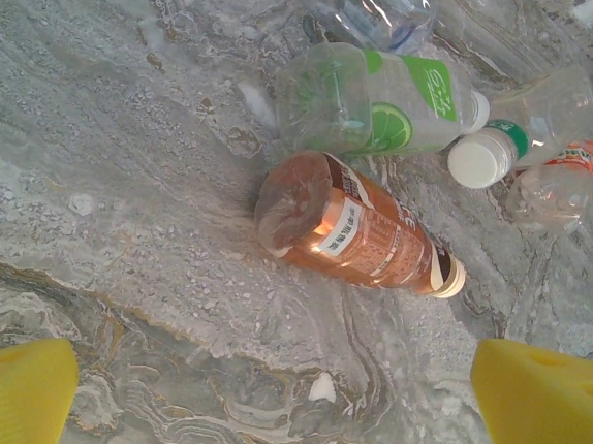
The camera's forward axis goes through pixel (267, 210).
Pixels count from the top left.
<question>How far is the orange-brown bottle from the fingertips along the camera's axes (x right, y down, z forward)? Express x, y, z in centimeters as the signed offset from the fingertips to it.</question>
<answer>(2.6, -3.0, 9.1)</answer>
